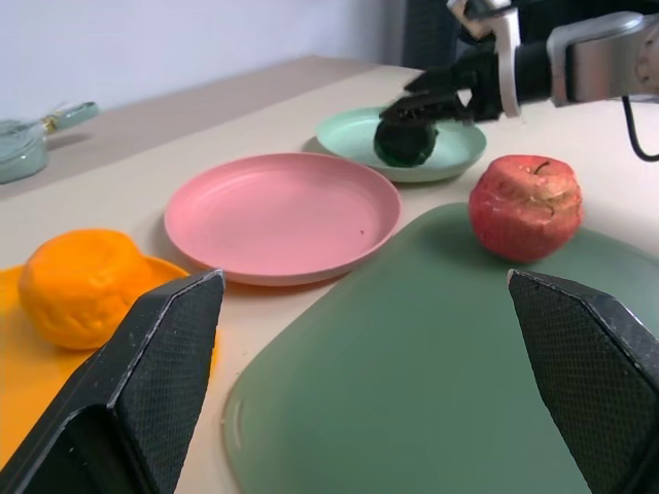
the mint green plate seen at (346,132)–the dark green knobbly ball seen at (404,142) distance:
12.2 centimetres
the dark green knobbly ball seen at (404,142) distance from lens:
40.4 centimetres
depth at point (588,375):
7.1 centimetres
point (390,255) distance from point (602,406):
24.4 centimetres
camera-to-mint green plate seen at (346,132) distance:
50.6 centimetres
point (602,406) compared to point (406,395), nearer:
point (602,406)
farther object (point (397,402) | point (280,174)):
point (280,174)
